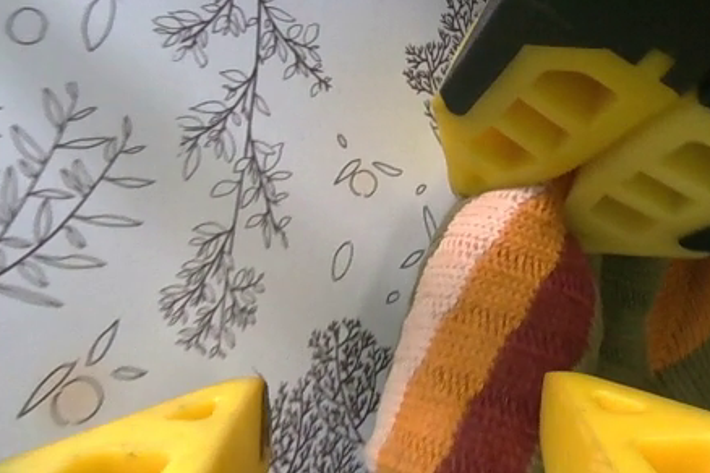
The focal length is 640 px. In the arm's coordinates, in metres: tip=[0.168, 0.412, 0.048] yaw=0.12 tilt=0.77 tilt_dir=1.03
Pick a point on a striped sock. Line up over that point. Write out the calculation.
Striped sock: at (500, 344)
Where the gripper would land: (313, 372)
Error right in the picture: about 0.017 m
Error up in the picture: about 0.008 m
Picture right, in the arm's axes = (cos(yaw), sin(yaw)) = (cos(0.12), sin(0.12)) = (0.993, 0.120)
Picture up, in the arm's axes = (-sin(yaw), cos(yaw)) = (-0.120, 0.993)
Move = error right * picture right + error up * picture up = 0.017 * (0.993, 0.120) + 0.008 * (-0.120, 0.993) = (0.016, 0.010) m
Target = tip + move = (0.168, 0.412) + (0.016, 0.010) = (0.184, 0.422) m
Length of the move = sqrt(0.016^2 + 0.010^2) = 0.019 m
Lined up already (within 0.02 m)? 0.019 < 0.02, so yes
